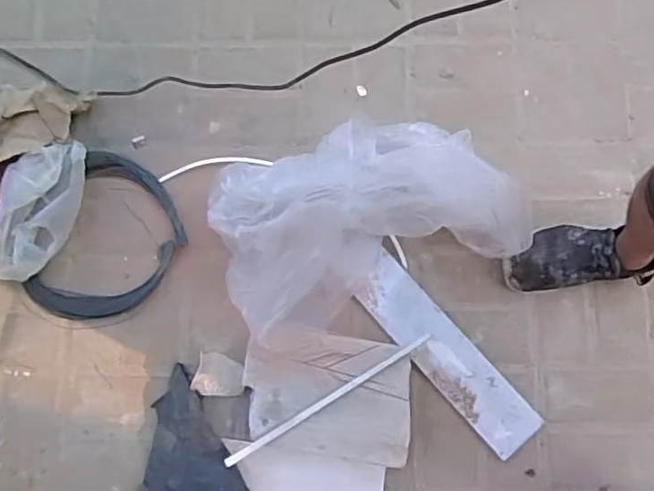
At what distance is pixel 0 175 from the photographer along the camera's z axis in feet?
3.577

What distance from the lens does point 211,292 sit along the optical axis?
1.103 meters

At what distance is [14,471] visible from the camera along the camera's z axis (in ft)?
3.454

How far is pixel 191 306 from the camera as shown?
109.8 centimetres

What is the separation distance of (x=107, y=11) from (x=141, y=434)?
81.1 centimetres

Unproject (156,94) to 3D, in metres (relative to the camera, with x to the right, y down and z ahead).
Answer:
(-0.329, -0.292, 1.177)

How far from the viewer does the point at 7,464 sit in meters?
1.056

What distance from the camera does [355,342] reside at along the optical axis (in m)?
1.034

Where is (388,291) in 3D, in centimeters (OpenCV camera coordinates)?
(11.4, 8.5, 111.7)

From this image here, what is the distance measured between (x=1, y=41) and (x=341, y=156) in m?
0.760

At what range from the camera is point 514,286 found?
1.107 meters

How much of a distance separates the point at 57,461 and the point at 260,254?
1.671 feet

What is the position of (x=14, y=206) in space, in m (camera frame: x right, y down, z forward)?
(-0.547, -0.068, 1.066)

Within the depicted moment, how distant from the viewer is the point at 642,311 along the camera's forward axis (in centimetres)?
110.4

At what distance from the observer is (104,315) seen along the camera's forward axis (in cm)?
109.9

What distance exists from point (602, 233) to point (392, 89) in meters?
0.471

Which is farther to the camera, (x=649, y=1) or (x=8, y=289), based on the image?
(x=649, y=1)

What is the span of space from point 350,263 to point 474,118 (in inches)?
14.83

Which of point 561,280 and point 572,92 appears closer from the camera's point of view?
point 561,280

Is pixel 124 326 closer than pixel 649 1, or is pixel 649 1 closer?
pixel 124 326

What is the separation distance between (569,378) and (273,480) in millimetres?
552
